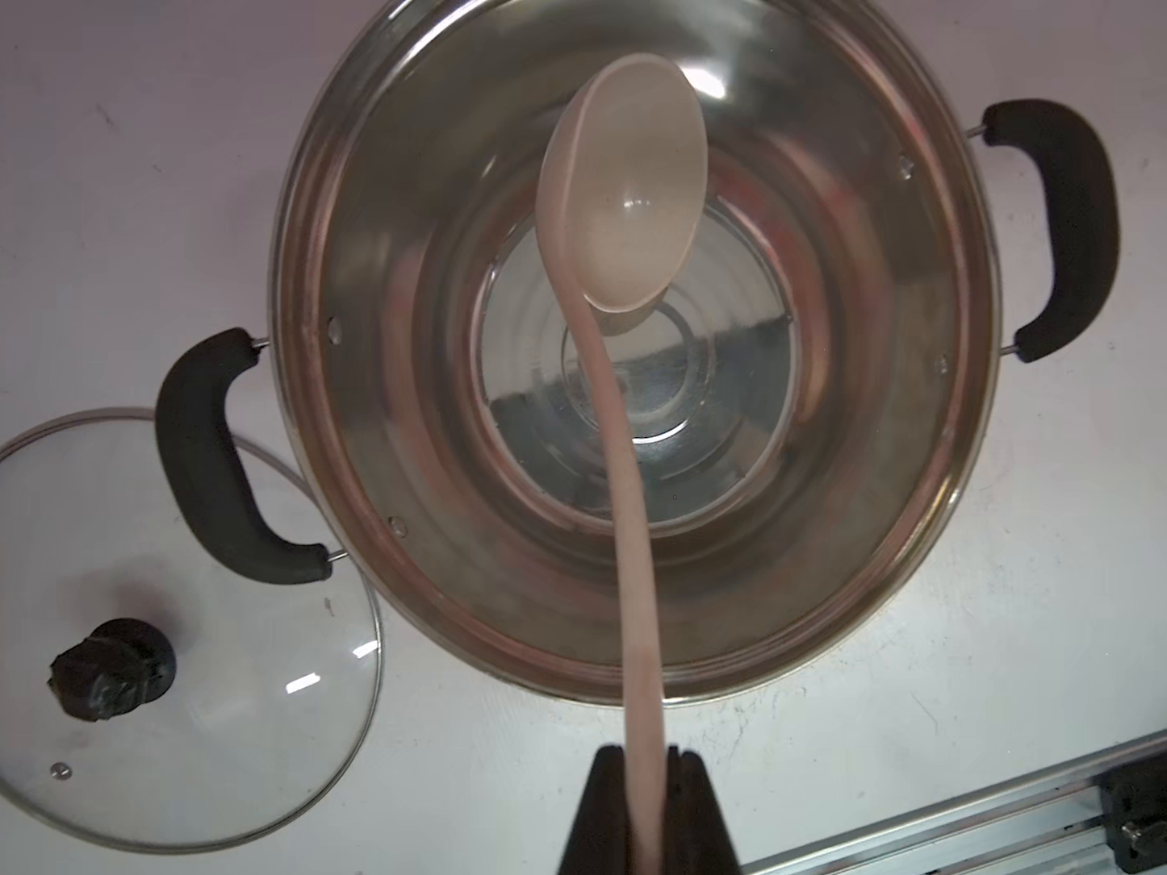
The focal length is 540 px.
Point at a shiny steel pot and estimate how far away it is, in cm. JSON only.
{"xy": [809, 364], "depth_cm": 32.0}
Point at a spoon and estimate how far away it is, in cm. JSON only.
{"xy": [626, 163], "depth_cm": 21.5}
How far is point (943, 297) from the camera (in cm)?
22.8
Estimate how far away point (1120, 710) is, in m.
0.37
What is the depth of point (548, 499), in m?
0.32
